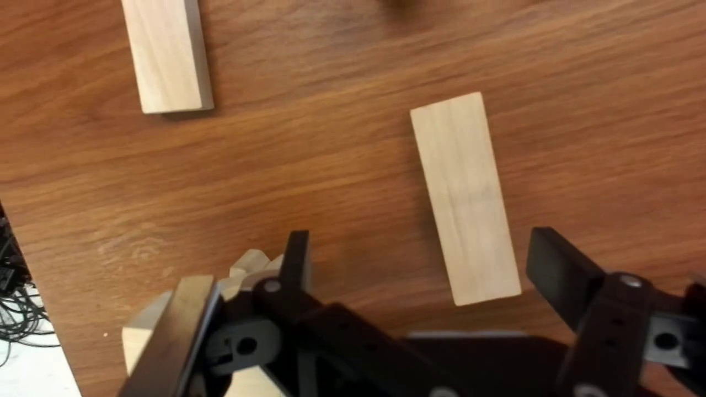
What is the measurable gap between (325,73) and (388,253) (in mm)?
94

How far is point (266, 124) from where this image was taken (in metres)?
0.202

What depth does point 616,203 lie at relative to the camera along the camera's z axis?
18.4 cm

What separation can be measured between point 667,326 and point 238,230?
181mm

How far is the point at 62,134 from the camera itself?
221 millimetres

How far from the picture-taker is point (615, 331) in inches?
3.34

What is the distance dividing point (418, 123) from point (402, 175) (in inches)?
1.13

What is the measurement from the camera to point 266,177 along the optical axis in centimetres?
20.7

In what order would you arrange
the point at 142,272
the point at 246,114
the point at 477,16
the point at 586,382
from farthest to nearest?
the point at 142,272 → the point at 246,114 → the point at 477,16 → the point at 586,382

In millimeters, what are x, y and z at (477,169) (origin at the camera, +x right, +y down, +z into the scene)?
(55, -13, 178)

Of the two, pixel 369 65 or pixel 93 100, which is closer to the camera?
pixel 369 65

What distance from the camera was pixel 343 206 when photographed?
20.4 centimetres

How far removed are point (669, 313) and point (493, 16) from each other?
0.135 m

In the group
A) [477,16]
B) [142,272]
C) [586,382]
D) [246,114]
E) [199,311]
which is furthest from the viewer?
[142,272]

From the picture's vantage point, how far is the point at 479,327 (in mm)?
207

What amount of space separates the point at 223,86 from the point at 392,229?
0.110 meters

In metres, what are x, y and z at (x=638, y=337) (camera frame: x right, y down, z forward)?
(0.058, 0.028, 0.083)

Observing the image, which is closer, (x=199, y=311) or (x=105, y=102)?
(x=199, y=311)

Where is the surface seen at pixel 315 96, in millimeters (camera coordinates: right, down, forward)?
(-18, -49, 194)

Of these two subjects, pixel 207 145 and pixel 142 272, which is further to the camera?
pixel 142 272

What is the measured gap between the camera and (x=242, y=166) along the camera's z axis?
0.683 feet

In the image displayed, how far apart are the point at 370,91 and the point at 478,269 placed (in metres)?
0.096

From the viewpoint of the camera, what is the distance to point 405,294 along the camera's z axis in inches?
8.21
